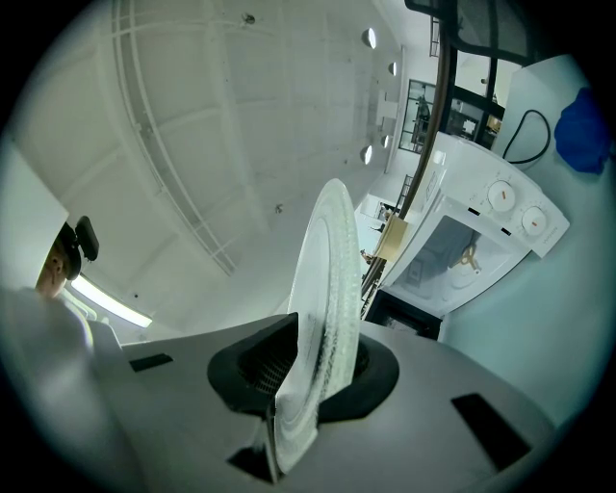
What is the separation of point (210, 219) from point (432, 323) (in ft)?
9.476

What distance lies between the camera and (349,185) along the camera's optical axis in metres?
4.473

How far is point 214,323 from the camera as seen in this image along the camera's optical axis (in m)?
2.519

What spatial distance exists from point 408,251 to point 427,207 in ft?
0.365

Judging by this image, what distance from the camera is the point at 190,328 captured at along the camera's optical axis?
233.0cm

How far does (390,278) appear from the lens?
0.378 m

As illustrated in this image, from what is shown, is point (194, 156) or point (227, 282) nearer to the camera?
point (194, 156)

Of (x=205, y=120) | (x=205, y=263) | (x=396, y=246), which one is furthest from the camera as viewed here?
(x=205, y=263)

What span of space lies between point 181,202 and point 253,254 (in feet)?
6.573

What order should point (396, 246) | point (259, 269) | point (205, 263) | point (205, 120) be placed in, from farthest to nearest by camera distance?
point (259, 269) → point (205, 263) → point (205, 120) → point (396, 246)

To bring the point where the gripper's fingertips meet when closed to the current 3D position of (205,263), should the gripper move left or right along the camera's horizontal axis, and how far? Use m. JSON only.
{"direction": "left", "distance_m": 1.981}

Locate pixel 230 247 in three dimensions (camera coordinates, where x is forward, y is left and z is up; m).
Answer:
(2.800, 1.601, -0.123)

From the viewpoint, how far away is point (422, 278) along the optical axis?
44.1 cm

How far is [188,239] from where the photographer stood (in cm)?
203.2

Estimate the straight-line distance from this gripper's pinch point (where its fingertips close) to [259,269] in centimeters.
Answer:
336.6

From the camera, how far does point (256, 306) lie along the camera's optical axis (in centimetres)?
281.4

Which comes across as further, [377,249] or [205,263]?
[205,263]

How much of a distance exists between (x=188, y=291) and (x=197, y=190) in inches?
78.36

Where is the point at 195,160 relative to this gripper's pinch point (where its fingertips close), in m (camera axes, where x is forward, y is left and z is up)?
(1.536, 1.622, 1.240)

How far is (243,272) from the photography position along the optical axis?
317.2cm

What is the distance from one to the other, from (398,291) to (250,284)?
318.0 cm

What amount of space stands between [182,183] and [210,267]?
165.9 centimetres

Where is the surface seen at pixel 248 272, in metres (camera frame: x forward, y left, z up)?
(3.193, 1.369, -0.693)

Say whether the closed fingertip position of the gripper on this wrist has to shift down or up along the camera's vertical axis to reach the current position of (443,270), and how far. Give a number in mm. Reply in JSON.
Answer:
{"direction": "down", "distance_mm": 48}

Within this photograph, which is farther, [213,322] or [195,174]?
[213,322]

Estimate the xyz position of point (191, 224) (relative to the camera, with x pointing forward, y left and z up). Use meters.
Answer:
(1.979, 1.890, 0.277)

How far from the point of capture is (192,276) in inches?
92.67
